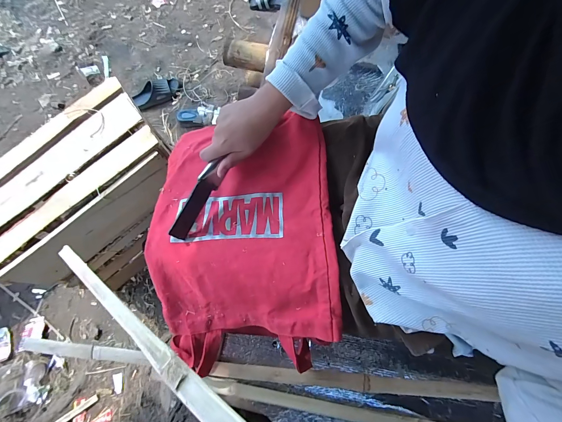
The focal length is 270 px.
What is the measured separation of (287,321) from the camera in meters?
0.396

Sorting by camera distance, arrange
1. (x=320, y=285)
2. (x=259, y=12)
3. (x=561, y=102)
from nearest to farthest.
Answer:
1. (x=561, y=102)
2. (x=320, y=285)
3. (x=259, y=12)

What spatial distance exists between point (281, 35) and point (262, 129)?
364 mm

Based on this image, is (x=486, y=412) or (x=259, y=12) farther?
(x=259, y=12)

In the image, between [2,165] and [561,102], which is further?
[2,165]

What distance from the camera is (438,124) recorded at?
9.10 inches

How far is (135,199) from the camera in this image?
74.4 cm

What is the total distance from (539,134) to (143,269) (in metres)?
1.120

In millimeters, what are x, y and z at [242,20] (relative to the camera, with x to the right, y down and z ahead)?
(-204, -998, 1411)

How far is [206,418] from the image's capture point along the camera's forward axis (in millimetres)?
243

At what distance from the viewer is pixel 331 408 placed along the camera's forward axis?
46.9cm

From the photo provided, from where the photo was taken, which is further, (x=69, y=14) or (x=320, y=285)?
(x=69, y=14)

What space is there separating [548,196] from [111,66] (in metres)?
1.718

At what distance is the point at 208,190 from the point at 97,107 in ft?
1.751

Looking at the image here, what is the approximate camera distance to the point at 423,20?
0.255m

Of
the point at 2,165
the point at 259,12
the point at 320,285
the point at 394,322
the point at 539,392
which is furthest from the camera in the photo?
the point at 259,12

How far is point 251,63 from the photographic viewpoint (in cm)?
64.0

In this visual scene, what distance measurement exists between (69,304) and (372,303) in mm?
1138

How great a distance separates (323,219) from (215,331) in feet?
0.837

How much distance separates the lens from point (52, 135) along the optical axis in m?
0.718

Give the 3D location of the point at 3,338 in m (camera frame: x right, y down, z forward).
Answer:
(-1.004, 0.461, 0.974)

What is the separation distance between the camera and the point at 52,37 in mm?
1408

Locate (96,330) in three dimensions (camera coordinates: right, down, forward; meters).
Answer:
(-0.651, 0.422, 0.949)
